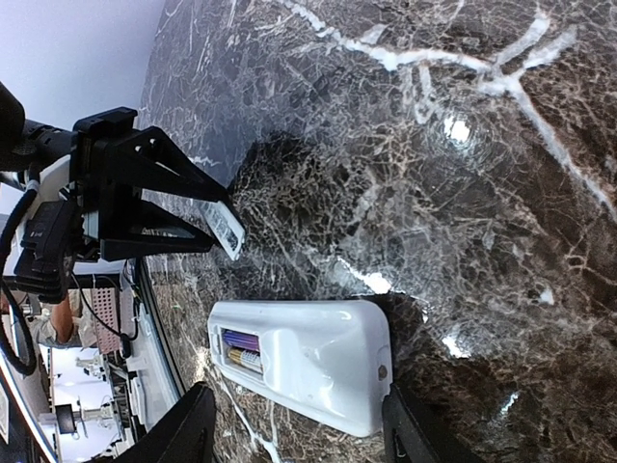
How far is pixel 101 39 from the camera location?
531mm

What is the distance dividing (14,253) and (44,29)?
68.4cm

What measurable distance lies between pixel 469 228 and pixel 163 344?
1.365ft

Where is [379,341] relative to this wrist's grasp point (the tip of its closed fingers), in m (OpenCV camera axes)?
(0.025, -0.017, 0.006)

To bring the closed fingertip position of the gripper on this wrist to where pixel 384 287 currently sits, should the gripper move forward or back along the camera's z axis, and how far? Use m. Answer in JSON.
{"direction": "forward", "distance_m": 0.018}

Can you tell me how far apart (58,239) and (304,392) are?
0.126 m

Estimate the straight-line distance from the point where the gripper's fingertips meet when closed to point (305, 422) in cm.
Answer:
7.0

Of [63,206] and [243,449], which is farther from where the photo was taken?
[243,449]

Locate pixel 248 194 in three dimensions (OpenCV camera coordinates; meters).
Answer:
(-0.030, -0.022, 0.192)

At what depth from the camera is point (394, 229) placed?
0.108 m

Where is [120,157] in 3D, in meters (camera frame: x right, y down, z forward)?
(-0.104, -0.044, 0.171)

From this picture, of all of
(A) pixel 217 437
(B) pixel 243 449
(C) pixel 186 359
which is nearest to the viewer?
(B) pixel 243 449

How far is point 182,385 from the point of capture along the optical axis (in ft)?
1.089

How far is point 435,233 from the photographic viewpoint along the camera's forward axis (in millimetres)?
95

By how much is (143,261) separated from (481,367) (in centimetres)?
52.7

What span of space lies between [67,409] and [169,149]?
140.92 inches

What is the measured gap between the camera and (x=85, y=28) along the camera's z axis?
0.502 meters

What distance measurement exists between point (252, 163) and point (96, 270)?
0.822m

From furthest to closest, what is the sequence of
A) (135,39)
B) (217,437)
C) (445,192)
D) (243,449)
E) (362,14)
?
(135,39) → (217,437) → (243,449) → (362,14) → (445,192)

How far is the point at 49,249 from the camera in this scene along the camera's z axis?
0.118m

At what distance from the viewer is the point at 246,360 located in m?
0.155

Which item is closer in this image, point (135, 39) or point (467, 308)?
point (467, 308)

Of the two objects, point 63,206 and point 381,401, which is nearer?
point 381,401

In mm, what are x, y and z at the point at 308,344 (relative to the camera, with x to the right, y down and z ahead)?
(3, 40, 114)

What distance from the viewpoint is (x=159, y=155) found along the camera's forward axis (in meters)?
0.215

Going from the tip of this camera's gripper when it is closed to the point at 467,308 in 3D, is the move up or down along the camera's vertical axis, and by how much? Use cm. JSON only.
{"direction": "up", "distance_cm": 3.0}

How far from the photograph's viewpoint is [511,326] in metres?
0.074
